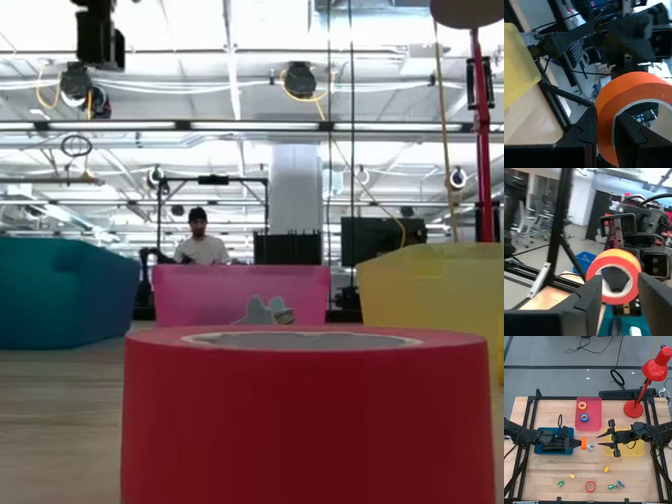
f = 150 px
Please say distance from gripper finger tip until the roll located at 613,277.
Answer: 52 mm
